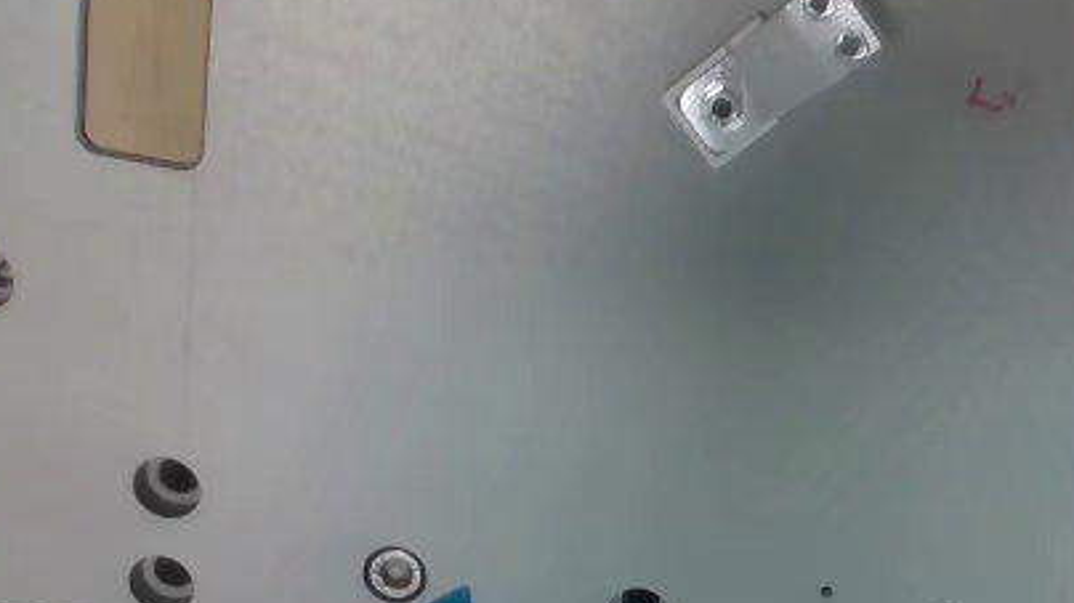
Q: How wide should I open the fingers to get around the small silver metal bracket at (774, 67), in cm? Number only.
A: 2.2
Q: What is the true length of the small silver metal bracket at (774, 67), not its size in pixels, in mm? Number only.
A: 53
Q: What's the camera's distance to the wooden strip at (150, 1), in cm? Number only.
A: 40.1
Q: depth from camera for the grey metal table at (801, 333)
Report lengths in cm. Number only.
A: 43.6
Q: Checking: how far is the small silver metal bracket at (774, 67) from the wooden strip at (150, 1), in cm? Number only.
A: 15.6
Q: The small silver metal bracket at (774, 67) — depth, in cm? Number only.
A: 38.6
